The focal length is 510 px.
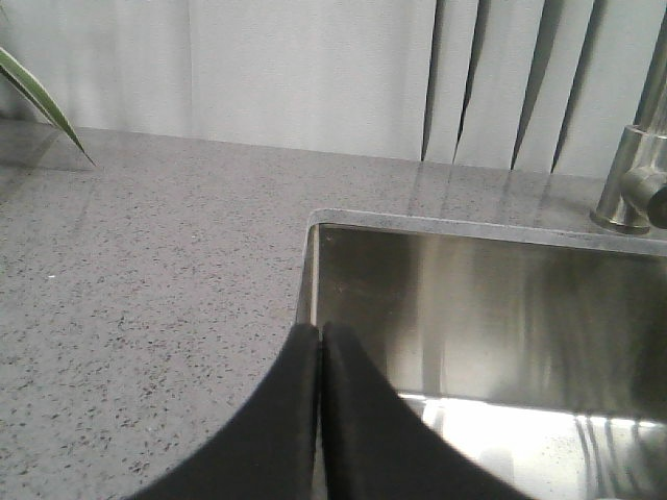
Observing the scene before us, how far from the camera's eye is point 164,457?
0.734 ft

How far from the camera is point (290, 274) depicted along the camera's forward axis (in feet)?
1.19

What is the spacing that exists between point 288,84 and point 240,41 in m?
0.07

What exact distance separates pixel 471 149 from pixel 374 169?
13.0 centimetres

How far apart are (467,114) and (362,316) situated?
0.28m

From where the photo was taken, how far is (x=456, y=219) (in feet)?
1.59

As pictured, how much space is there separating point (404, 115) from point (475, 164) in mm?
108

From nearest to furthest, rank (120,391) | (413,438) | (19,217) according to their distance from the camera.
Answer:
(413,438), (120,391), (19,217)

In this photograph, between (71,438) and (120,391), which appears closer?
(71,438)

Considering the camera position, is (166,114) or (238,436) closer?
(238,436)

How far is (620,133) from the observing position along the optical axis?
0.60 m

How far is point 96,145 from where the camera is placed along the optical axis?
586 millimetres

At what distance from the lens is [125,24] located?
1.907 feet

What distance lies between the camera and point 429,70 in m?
0.59

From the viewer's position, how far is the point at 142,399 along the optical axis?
0.25 metres

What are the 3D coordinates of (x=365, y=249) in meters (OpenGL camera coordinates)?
(0.044, -0.019, -0.464)

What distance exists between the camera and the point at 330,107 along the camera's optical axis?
2.006 ft

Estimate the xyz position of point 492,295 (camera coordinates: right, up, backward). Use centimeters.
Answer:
(16.6, -6.3, -48.6)

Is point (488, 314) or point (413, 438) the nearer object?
point (413, 438)

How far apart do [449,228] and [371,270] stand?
3.14 inches

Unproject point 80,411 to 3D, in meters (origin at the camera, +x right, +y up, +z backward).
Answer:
(-0.110, -0.086, -0.243)

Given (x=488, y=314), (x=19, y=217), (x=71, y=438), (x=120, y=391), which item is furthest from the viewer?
(x=488, y=314)

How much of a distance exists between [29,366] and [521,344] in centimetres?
43.0
